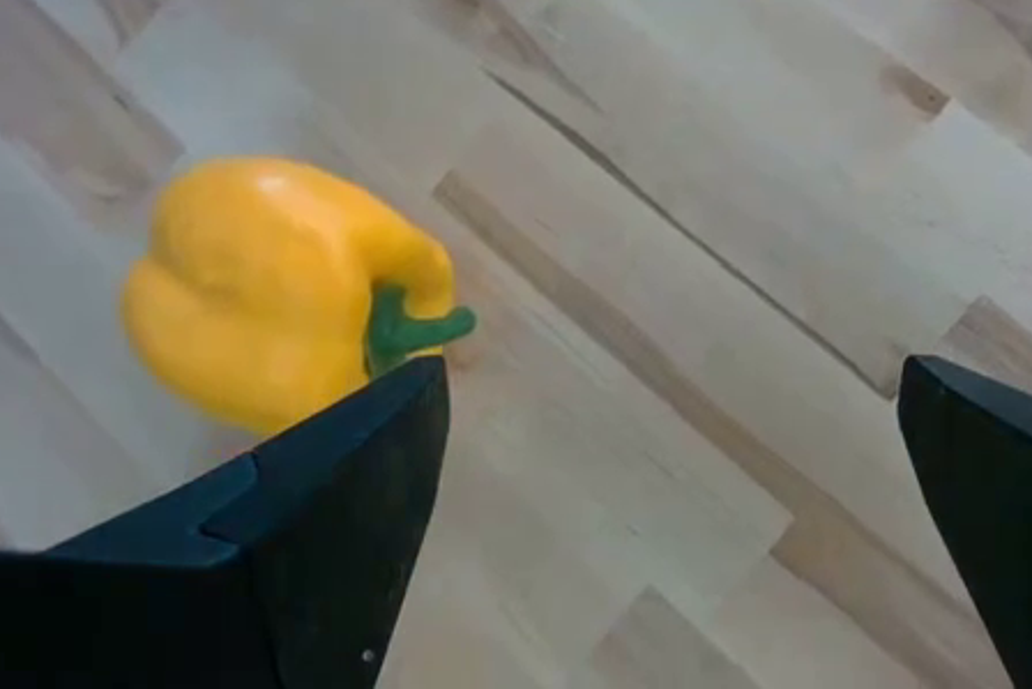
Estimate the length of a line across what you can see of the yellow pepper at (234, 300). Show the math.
Actual span ≈ 7.1 cm
Edges: (137, 350), (400, 216)
Span in the image = √((400 - 137)² + (350 - 216)²) = 295 px
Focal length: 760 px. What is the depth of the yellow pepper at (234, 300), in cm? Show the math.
Distance = focal length × actual span / span in the image = 760 × 7.1 / 295 = 18.3 cm
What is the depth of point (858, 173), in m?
0.24
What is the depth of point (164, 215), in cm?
19.0
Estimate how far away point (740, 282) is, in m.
0.24
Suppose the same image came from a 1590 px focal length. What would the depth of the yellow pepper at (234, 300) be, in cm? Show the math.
Distance = focal length × actual span / span in the image = 1590 × 7.1 / 295 = 38.3 cm
